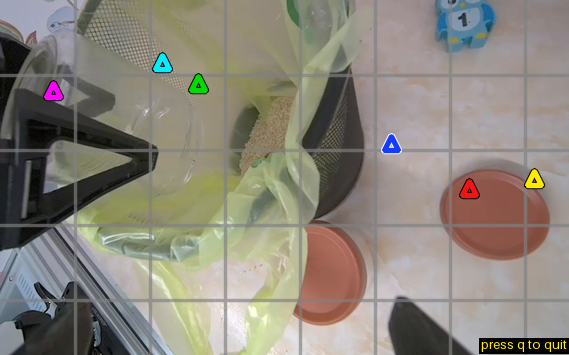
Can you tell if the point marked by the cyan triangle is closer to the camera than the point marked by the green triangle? Yes.
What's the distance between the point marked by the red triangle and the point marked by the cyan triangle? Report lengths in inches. 13.1
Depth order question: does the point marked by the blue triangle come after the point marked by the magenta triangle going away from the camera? Yes.
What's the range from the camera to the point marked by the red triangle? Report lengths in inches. 13.4
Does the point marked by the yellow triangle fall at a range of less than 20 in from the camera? Yes.
